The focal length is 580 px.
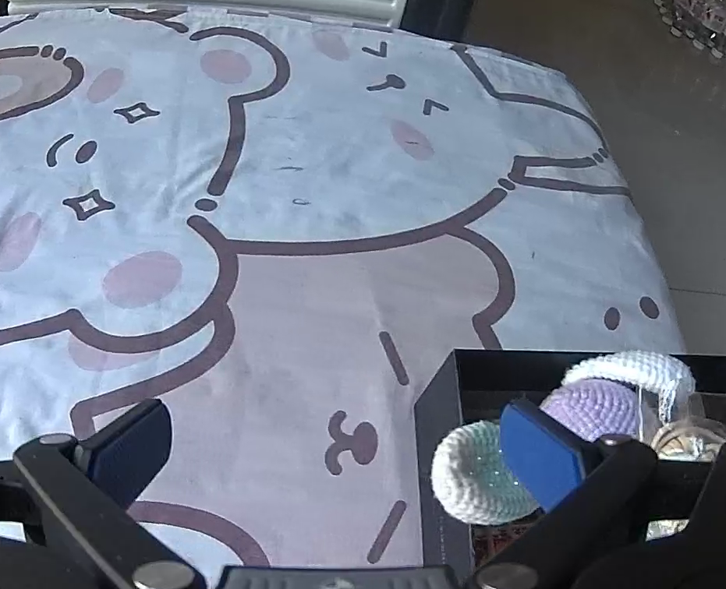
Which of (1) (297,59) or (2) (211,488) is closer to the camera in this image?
(2) (211,488)

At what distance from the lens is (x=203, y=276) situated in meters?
0.331

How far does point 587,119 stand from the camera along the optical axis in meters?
0.508

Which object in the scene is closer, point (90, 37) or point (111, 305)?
point (111, 305)

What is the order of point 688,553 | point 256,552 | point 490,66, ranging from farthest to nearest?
point 490,66 → point 256,552 → point 688,553

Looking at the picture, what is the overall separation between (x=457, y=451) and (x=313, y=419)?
0.345 ft

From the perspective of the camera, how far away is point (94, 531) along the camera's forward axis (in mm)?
67

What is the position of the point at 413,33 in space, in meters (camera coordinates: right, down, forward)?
(0.051, -0.250, 0.515)

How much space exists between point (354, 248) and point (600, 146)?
276 mm

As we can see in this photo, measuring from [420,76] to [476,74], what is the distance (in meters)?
0.059

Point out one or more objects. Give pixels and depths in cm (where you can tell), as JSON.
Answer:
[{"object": "white band", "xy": [634, 367]}, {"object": "box", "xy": [439, 406], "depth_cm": 27.1}, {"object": "cloth", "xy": [260, 172], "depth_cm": 38.5}, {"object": "lilac ball", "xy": [595, 402], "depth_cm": 23.8}]

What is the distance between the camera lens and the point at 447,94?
477 millimetres

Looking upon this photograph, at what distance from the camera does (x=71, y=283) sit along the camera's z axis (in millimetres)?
311

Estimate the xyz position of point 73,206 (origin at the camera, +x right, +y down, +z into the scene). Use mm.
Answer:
(-188, -57, 341)

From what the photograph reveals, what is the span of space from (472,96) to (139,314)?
0.338 m

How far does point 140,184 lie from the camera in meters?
0.360

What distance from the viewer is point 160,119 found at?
15.62 inches

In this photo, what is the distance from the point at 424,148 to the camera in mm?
431
